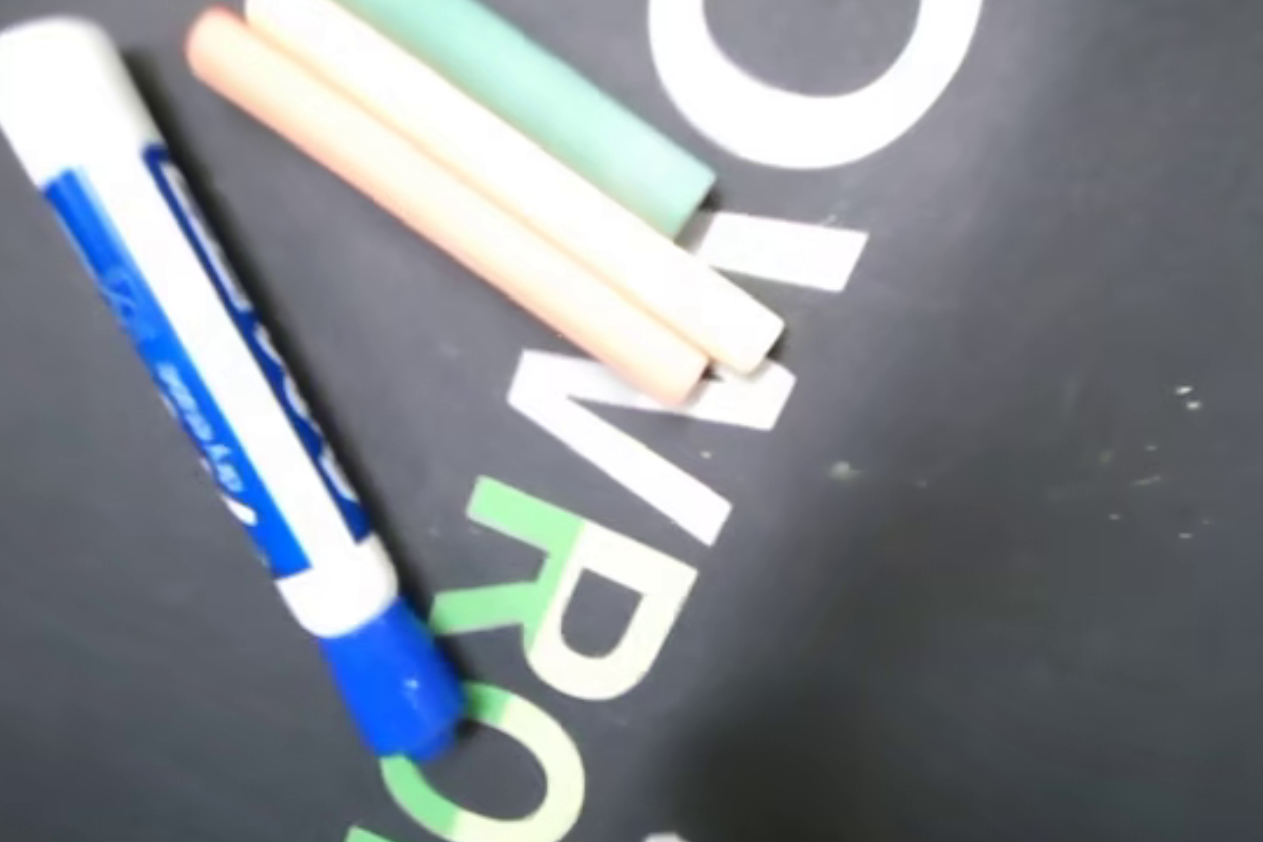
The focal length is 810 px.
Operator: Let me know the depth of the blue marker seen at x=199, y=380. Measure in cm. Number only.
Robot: 11.6
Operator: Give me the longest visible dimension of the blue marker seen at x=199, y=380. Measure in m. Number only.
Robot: 0.118
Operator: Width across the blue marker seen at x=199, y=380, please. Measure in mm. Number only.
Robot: 17
